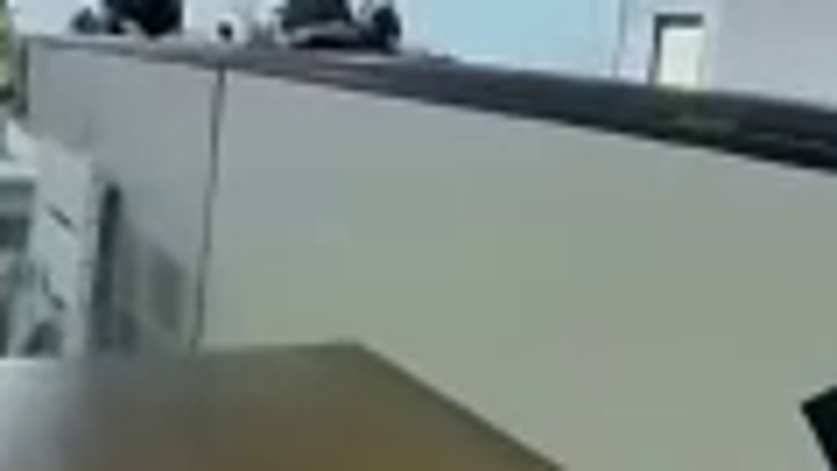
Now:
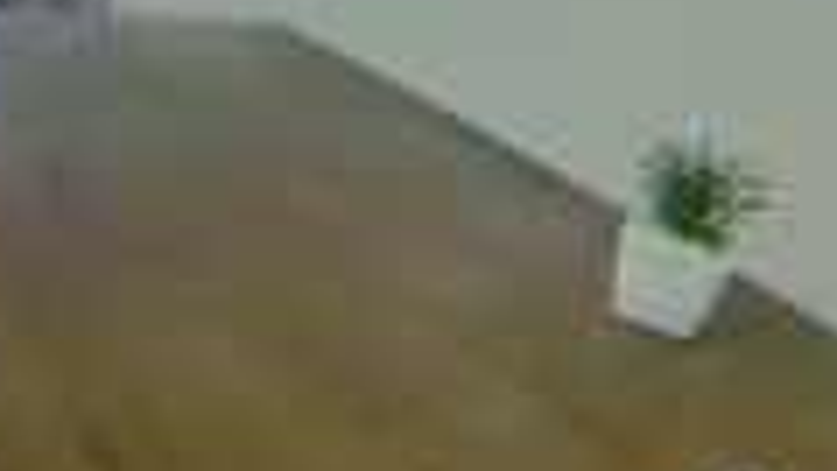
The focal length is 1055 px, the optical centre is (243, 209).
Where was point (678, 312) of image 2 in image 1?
out of view
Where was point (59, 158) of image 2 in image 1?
out of view
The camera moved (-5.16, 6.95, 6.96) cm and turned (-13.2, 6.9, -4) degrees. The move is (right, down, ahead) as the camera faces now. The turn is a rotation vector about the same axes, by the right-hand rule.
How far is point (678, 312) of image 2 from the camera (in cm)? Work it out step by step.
In image 1: out of view, so can't triangulate
Depth by eye ≈ 46.8 cm
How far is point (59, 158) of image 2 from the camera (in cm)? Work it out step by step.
In image 1: out of view, so can't triangulate
Depth by eye ≈ 56.0 cm
